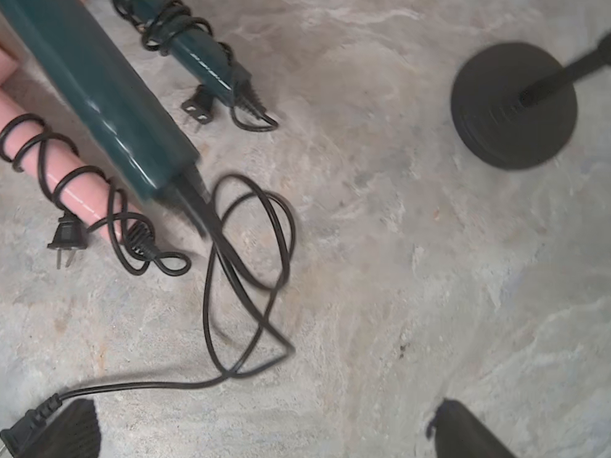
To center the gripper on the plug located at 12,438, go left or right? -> left
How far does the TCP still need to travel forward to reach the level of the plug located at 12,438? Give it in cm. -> 14.3 centimeters
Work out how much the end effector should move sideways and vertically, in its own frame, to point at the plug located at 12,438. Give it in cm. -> left: 19.8 centimeters, then down: 22.4 centimeters
